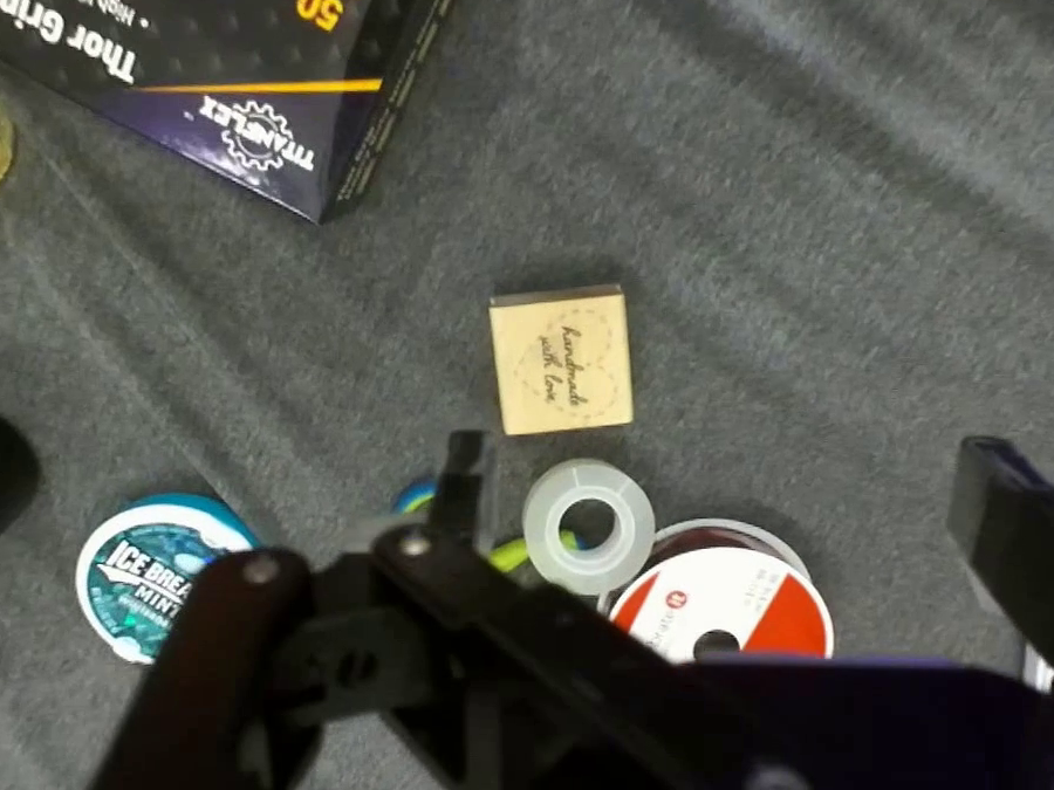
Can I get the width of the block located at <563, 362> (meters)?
0.051 m
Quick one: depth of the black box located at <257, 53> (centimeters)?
25.2 cm
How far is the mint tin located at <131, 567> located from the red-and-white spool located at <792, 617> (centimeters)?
27.1 cm
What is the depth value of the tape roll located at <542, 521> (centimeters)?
34.0 cm
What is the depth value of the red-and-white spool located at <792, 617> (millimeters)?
357 mm
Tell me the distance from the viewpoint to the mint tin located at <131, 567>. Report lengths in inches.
13.7 in
